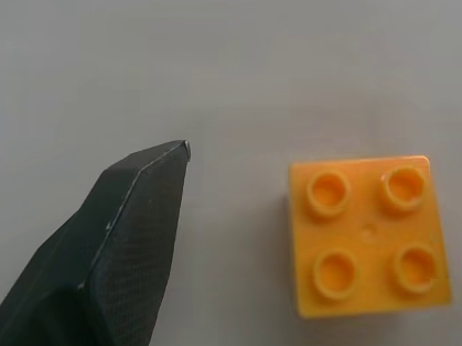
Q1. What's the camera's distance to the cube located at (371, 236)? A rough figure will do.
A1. It's about 9 centimetres away.

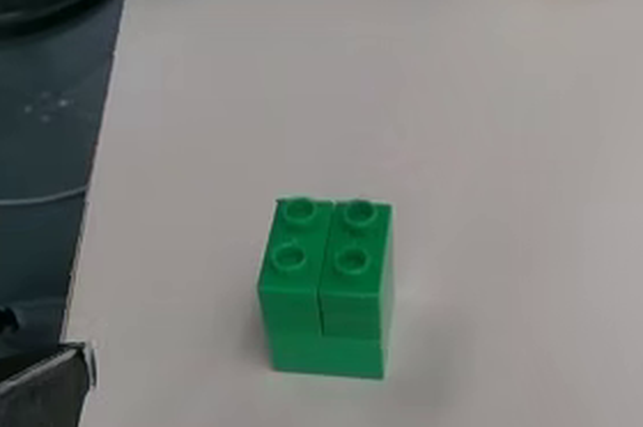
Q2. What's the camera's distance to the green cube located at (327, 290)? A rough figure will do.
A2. It's about 21 centimetres away.

